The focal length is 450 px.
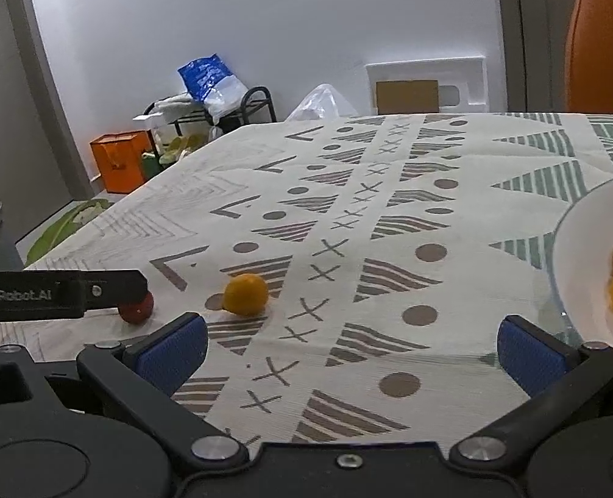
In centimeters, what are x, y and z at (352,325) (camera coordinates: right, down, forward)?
(2.4, 4.1, 24.0)

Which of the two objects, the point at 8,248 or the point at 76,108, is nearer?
the point at 8,248

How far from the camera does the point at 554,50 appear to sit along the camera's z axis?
4.267ft

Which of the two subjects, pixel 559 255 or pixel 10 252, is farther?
pixel 10 252

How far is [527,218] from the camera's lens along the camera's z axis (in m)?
0.27

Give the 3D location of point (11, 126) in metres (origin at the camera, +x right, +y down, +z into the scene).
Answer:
(-1.763, -0.667, 2.212)

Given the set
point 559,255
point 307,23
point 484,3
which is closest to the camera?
point 559,255

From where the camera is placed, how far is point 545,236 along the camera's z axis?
0.825ft

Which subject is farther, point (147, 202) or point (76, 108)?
point (76, 108)

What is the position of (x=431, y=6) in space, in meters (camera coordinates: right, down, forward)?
(0.437, -0.864, 1.418)

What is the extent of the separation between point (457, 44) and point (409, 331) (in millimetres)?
1532

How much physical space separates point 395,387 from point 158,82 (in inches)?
90.36

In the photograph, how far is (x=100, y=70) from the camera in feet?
7.49

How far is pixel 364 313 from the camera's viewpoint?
245mm

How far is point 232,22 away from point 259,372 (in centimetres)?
190.0

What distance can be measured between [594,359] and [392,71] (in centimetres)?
168.1

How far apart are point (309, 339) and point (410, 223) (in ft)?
0.34

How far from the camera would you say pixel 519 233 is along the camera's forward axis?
0.852 ft

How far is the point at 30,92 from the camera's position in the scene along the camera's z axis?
2.28 metres

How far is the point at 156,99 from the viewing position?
220.8cm

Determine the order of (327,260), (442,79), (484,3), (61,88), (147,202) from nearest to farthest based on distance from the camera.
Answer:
(327,260) → (147,202) → (484,3) → (442,79) → (61,88)

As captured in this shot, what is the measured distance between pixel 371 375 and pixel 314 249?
4.10 inches

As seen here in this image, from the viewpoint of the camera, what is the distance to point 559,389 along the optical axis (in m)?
0.07
